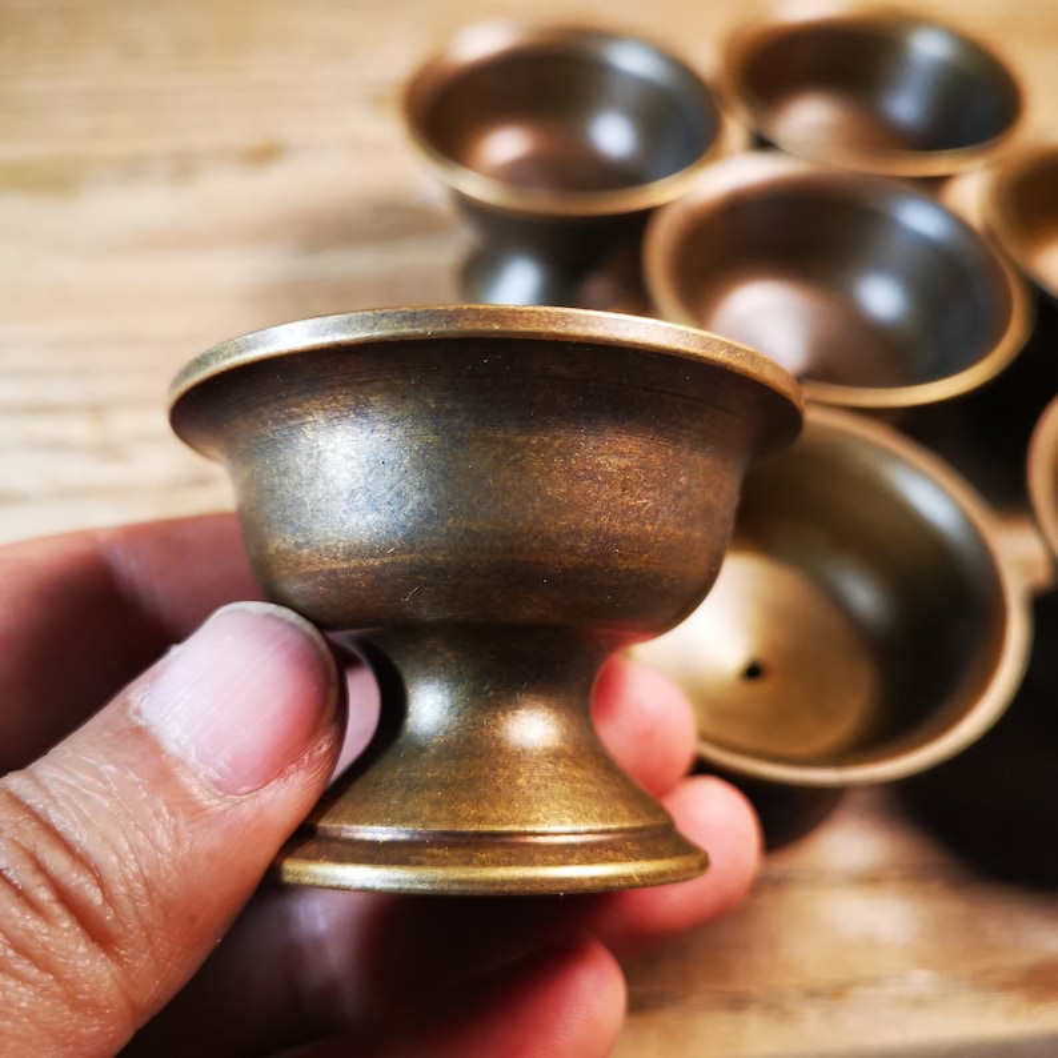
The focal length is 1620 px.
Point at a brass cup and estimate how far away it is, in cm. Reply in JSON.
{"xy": [485, 562], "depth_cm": 12.1}
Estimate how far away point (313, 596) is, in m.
0.128
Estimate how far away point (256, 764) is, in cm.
13.0
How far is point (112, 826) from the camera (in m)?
0.124
